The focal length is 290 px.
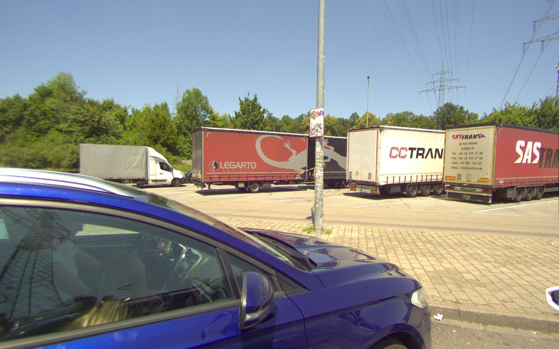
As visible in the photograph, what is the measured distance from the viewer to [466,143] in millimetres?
15212

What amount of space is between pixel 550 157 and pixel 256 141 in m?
18.5

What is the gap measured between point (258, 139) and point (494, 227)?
546 inches

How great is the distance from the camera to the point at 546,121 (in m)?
36.3

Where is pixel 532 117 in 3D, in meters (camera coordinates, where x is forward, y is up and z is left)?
(36.52, 7.31, -32.03)

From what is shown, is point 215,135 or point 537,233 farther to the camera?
point 215,135

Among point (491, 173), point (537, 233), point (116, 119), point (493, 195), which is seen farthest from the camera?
point (116, 119)

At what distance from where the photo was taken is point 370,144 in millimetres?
16146

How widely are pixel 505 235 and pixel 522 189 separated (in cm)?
1322

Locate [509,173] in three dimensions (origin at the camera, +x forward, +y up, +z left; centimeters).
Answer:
(1526, 17, -1212)

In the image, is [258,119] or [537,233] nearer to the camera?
[537,233]

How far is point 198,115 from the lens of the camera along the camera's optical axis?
41568mm

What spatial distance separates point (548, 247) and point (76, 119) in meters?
45.3

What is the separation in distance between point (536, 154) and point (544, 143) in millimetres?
1316

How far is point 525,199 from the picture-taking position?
15.9m

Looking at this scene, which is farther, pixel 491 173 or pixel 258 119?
pixel 258 119

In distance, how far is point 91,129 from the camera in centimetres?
3653

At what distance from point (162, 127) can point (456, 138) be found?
109 ft

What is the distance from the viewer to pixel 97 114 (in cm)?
3582

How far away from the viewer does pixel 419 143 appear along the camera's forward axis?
17.6 meters

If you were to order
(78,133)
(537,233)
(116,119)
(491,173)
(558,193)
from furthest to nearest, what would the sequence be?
(116,119)
(78,133)
(558,193)
(491,173)
(537,233)

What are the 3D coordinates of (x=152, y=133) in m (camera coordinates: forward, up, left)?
(36.22, 5.28, 16.32)

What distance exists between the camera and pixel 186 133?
1627 inches
